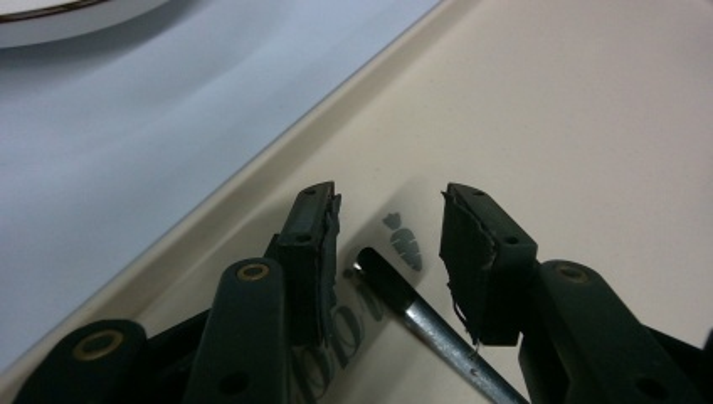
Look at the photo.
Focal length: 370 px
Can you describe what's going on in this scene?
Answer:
A dark gripper with two open jaws is poised over a cream, tray-like surface with a raised edge and some grey printing on it. A slim black and silver object lies on the surface near the jaws. Beyond the edge is a pale bluish surface, with part of a round white item with a dark rim in the top left corner.
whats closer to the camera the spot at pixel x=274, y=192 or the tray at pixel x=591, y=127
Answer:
the spot at pixel x=274, y=192
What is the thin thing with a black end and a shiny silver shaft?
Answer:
It looks like the handle of a utensil or a similar slim tool, though only part of it is in view.
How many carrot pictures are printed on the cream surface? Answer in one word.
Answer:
One
